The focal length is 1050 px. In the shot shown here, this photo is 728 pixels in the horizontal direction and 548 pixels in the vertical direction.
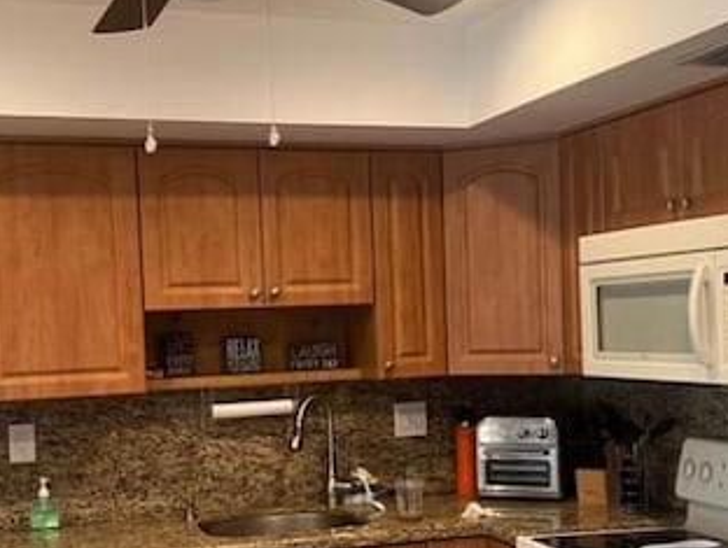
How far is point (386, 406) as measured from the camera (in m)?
3.54

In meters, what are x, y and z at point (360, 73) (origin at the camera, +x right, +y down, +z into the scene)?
(-0.01, -0.54, 2.91)

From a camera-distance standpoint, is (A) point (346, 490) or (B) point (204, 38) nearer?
(B) point (204, 38)

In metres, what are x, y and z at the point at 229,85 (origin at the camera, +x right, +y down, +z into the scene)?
(-0.35, -0.49, 2.80)

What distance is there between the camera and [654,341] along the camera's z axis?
8.64ft

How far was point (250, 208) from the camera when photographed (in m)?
3.15

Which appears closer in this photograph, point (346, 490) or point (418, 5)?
point (418, 5)

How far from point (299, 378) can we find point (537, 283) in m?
0.79

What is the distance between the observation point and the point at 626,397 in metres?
3.34

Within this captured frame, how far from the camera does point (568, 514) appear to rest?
3057 millimetres

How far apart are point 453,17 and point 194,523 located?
166 cm

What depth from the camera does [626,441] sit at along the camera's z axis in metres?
3.15

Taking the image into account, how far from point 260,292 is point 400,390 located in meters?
0.69

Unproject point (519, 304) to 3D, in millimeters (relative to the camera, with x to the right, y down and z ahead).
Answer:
(479, 96, 3244)

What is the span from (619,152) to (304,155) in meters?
0.93

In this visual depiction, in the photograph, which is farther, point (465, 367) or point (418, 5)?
point (465, 367)

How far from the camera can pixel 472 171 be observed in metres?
3.31

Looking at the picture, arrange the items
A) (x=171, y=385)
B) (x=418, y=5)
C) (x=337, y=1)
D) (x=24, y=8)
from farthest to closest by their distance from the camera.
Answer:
(x=171, y=385)
(x=24, y=8)
(x=337, y=1)
(x=418, y=5)

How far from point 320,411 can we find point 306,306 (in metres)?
0.42

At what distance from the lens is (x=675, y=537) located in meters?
2.69

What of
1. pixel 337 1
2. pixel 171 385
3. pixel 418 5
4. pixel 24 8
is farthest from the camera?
pixel 171 385

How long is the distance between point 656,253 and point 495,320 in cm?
78

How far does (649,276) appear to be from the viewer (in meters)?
2.61
